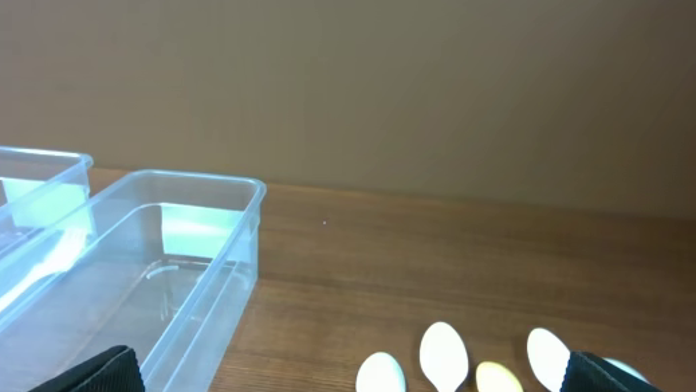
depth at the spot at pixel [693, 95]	53.9 centimetres.
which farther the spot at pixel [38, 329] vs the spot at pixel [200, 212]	The spot at pixel [200, 212].
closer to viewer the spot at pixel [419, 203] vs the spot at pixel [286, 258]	The spot at pixel [286, 258].
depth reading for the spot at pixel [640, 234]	56.4 centimetres.
